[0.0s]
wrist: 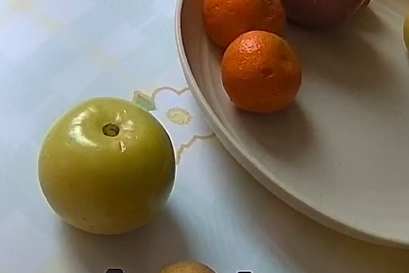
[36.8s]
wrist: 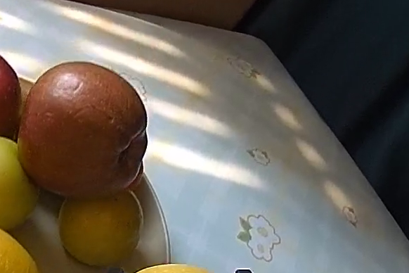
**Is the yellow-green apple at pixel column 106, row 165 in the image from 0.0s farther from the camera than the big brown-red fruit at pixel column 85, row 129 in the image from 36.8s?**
Nope

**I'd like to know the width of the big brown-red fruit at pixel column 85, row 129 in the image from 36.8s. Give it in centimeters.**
Around 6.1 cm

